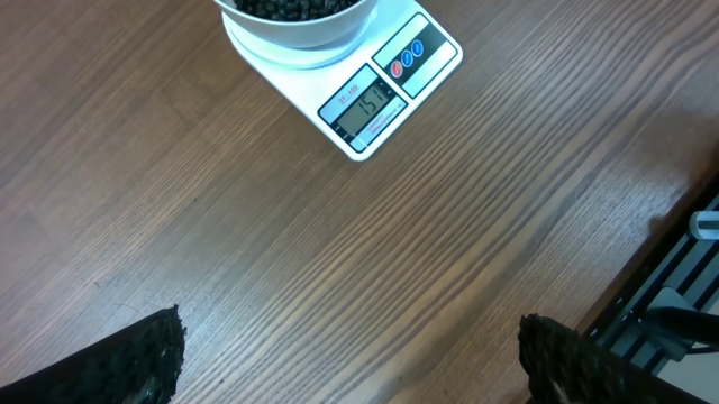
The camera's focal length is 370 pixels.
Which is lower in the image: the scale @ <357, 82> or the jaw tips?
the jaw tips
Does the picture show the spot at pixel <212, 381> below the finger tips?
yes
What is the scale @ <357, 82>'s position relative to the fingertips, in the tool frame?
3 mm to the left, 25 mm up and 275 mm forward
